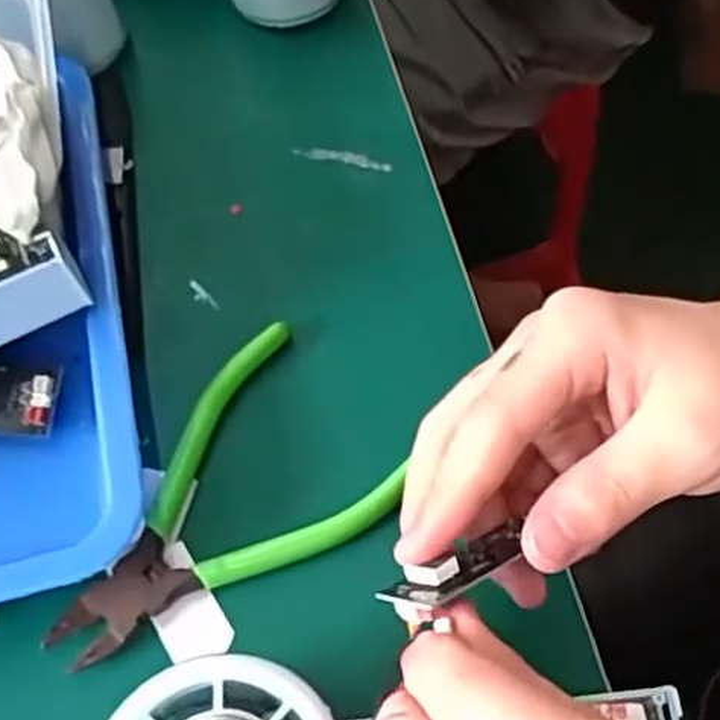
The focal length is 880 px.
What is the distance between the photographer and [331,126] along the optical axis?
0.38 m

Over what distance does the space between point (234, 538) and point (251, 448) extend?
0.103ft

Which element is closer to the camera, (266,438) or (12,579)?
(12,579)

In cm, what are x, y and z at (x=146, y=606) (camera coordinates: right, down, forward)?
(-6.3, 7.4, 27.7)

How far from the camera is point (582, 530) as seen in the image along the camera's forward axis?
0.760ft

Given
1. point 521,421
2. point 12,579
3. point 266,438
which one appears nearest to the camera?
point 521,421

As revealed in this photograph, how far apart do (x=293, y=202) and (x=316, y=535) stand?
141mm

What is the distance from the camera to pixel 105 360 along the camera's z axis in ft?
0.96

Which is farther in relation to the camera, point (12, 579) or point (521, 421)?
point (12, 579)

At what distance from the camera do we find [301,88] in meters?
0.39

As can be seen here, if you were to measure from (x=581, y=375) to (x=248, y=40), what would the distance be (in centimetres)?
25.1

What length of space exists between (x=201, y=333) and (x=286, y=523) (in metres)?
0.08

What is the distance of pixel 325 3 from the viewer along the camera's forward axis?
400 millimetres

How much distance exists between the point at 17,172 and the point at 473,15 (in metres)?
0.45

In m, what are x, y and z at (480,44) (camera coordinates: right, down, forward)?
(0.090, -0.232, 0.632)

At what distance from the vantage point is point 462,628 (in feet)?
0.72

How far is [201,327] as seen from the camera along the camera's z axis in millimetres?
332

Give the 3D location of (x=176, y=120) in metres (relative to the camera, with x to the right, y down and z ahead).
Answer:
(-0.077, -0.103, 0.382)

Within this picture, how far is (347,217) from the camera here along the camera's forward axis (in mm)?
357

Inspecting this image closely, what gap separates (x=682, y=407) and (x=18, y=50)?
26.0cm

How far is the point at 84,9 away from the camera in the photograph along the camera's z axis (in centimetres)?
38.7

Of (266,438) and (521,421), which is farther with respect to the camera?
(266,438)

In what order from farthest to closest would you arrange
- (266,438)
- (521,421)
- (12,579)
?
1. (266,438)
2. (12,579)
3. (521,421)
